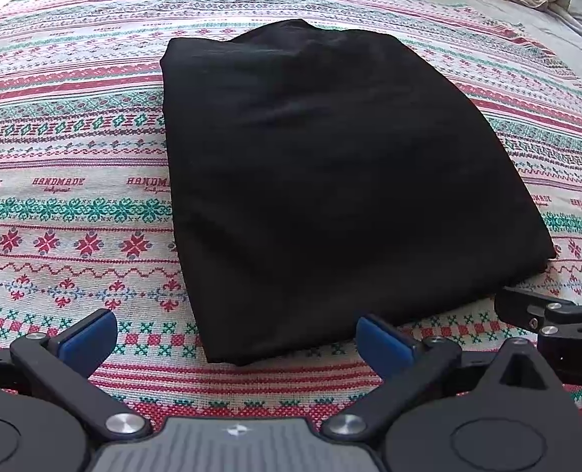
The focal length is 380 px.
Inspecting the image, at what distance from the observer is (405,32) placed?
16.54 inches

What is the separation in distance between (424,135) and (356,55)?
0.369 feet

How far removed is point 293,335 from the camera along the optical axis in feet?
0.525

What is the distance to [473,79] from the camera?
1.164 ft

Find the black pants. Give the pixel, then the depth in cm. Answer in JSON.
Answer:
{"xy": [329, 182], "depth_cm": 20.6}

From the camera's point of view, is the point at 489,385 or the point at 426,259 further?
the point at 426,259

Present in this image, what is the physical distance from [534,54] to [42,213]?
2.385 feet

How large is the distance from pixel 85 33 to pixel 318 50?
0.932ft

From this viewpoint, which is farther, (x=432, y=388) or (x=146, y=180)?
(x=146, y=180)

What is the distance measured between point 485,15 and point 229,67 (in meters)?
0.622

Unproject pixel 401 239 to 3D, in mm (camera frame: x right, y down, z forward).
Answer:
(59, 2, 194)

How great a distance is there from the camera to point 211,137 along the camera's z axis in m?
0.213

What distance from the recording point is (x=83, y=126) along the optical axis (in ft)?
0.792

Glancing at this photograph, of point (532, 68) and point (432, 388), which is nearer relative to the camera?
point (432, 388)

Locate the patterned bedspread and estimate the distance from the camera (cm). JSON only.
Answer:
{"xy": [21, 207], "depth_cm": 19.0}

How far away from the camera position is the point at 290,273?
0.176 metres

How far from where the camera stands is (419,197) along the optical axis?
21.1 centimetres

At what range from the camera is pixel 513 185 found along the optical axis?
9.19 inches

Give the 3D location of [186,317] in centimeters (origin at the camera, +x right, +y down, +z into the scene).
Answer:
(-4.8, 3.8, 16.7)
